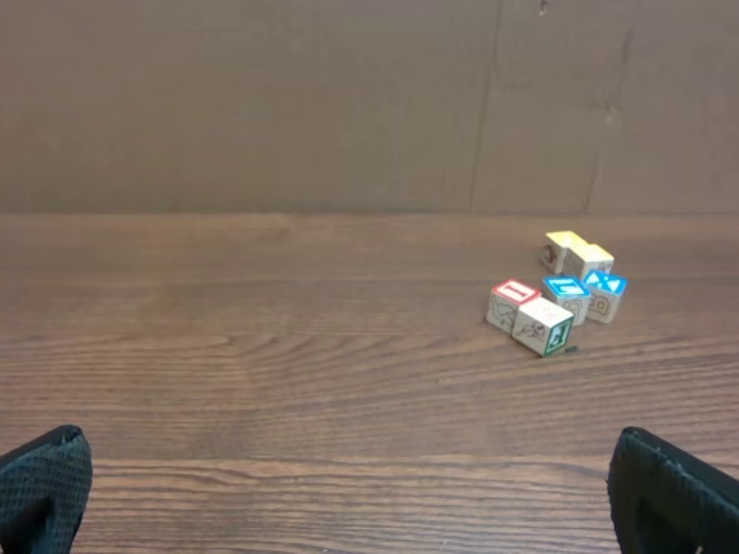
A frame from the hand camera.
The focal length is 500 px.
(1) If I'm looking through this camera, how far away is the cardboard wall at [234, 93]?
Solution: 0.559 m
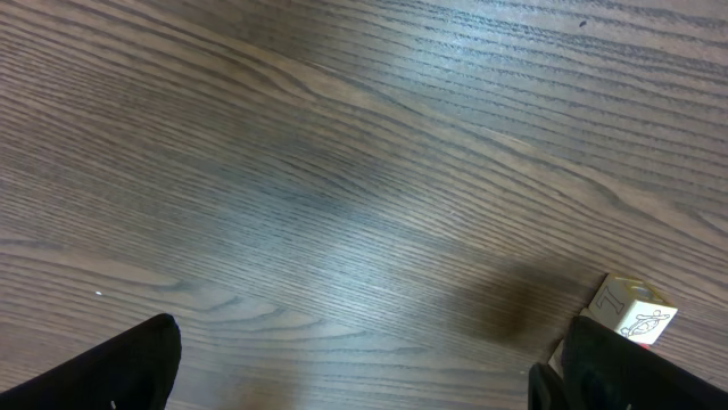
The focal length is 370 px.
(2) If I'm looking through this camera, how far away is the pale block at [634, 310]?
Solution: 0.227 m
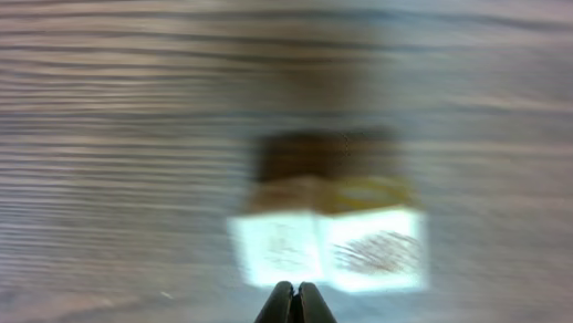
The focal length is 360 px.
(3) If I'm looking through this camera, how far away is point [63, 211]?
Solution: 0.164 m
